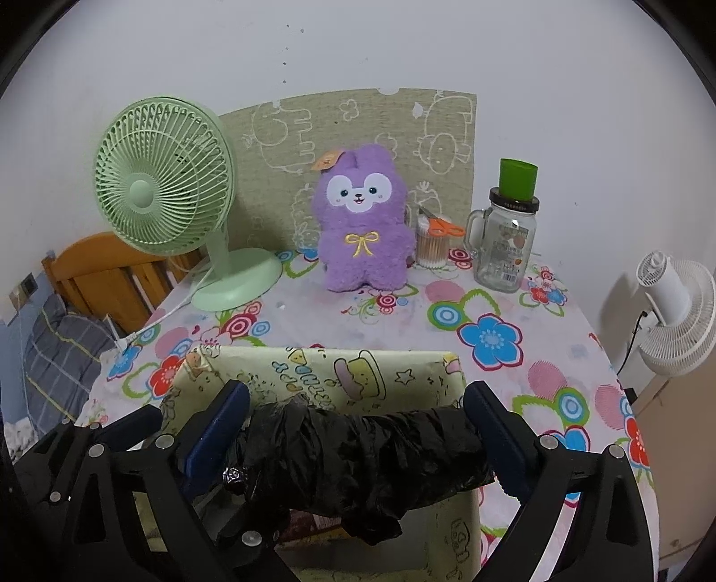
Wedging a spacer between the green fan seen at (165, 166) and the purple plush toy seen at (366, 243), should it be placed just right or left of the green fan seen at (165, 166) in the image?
right
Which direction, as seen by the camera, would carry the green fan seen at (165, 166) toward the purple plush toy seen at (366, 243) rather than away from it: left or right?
right
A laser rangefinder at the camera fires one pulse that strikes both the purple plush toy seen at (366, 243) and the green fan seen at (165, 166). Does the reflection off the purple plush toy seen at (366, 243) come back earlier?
no
